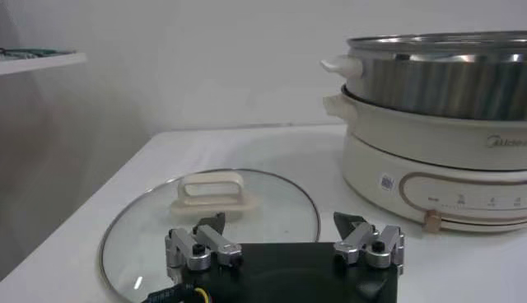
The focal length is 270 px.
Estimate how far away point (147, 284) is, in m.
0.283
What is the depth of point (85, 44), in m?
0.645
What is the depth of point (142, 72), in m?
0.672
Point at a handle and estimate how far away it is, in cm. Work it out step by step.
Pixel: (344, 64)
Opposite edges: (323, 67), (362, 67)
Size in the image = 362 − 323 = 39 px
True size ≈ 5.1 cm
Depth = focal length × true size / size in the image = 270 × 5.1 / 39 = 35.3 cm
